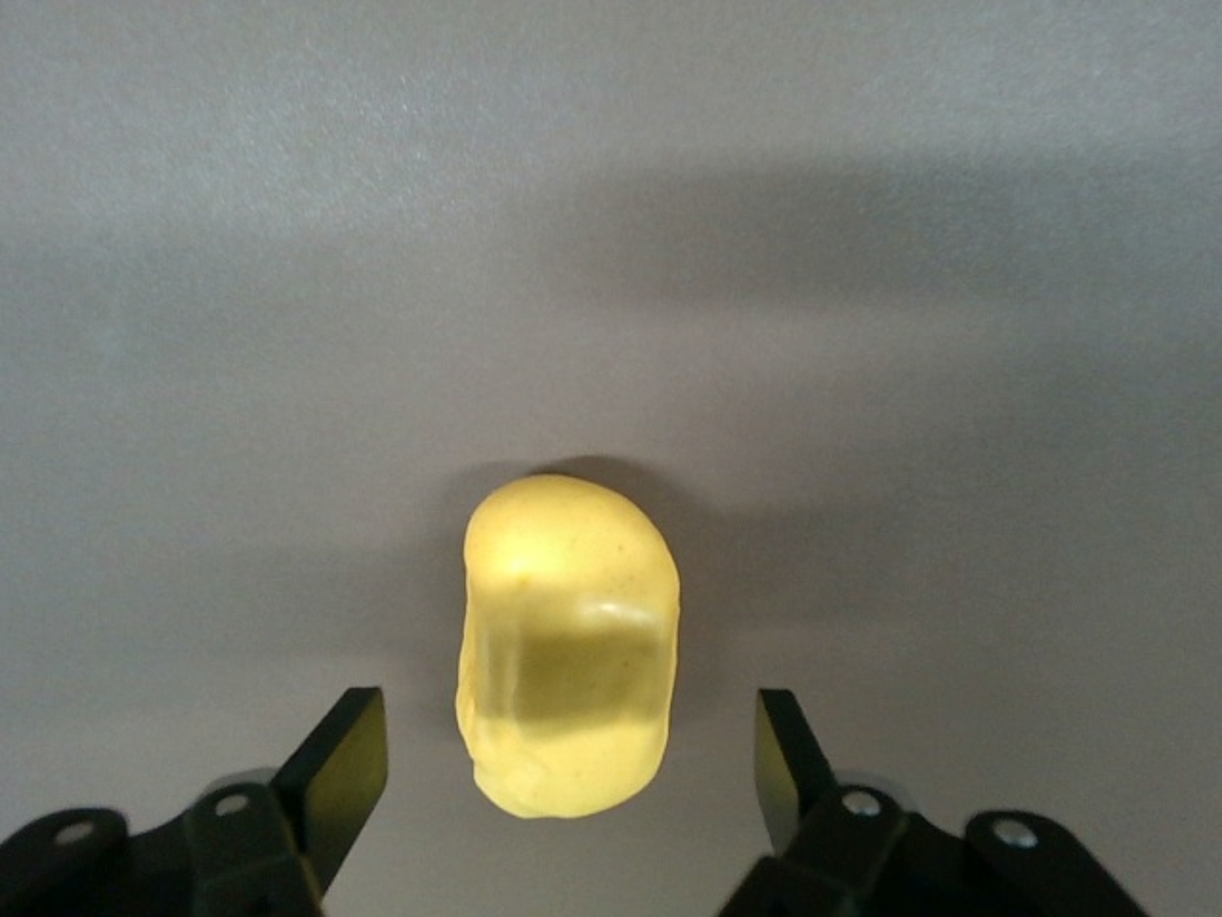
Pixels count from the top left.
The breadth of the potato is about 53 mm.
Seen from the camera, the potato lies at a depth of 170 mm.
Taking its longest dimension, the potato measures about 82 mm.
